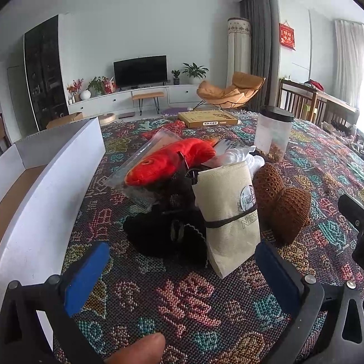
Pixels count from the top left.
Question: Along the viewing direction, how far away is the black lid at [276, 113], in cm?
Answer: The black lid at [276, 113] sits about 30.0 cm away.

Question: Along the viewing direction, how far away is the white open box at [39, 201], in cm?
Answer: The white open box at [39, 201] sits about 14.7 cm away.

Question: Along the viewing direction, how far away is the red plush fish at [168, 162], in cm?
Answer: The red plush fish at [168, 162] sits about 20.9 cm away.

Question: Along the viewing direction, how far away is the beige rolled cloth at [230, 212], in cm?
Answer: The beige rolled cloth at [230, 212] sits about 16.4 cm away.

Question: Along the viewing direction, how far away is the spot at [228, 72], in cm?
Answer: The spot at [228, 72] sits about 244.5 cm away.

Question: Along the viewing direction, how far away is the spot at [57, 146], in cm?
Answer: The spot at [57, 146] sits about 36.5 cm away.

